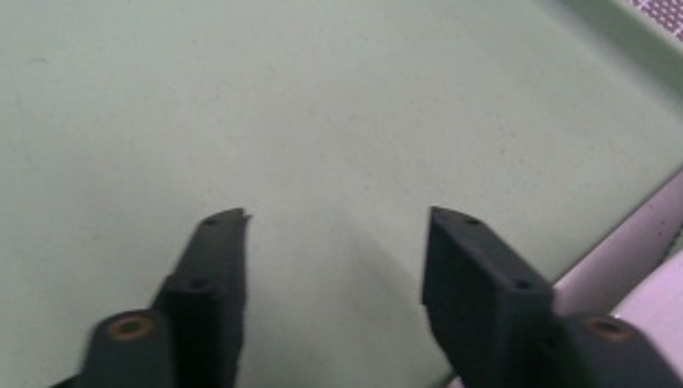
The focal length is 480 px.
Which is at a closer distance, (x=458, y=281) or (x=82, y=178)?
(x=458, y=281)

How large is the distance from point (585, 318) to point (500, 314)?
0.01 m

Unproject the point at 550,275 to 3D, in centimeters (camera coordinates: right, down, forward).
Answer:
(5.8, 2.3, 13.9)

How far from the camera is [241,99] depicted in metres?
0.15

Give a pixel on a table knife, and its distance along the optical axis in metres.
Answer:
(646, 242), 0.139 metres

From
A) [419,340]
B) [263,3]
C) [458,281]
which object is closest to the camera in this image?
[458,281]

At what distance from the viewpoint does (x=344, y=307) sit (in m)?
0.14

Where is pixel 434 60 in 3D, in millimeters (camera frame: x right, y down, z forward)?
(29, -42, 155)

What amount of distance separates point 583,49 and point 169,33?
132 mm

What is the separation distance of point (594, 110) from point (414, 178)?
0.183 ft

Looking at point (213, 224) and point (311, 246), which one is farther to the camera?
point (311, 246)

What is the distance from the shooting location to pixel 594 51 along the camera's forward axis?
153 millimetres

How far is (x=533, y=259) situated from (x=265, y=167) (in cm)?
8.3

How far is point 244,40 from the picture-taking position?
159 mm

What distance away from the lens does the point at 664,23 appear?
6.09 inches

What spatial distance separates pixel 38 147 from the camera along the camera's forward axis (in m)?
0.15

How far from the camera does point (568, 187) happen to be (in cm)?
14.5

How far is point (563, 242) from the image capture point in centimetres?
14.1
